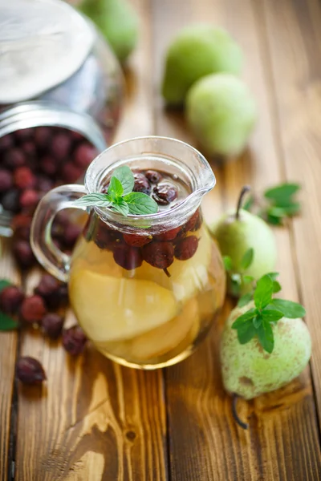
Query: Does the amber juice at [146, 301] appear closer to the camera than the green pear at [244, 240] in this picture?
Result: Yes.
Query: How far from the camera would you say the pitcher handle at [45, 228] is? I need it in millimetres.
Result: Approximately 660mm.
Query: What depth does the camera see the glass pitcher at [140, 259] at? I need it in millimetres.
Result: Approximately 596mm.
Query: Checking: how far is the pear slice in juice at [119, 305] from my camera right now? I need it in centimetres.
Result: Approximately 61.4cm.
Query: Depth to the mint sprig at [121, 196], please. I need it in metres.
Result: Approximately 0.577m.
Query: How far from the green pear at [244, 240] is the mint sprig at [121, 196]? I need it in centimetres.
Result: Approximately 15.8cm.
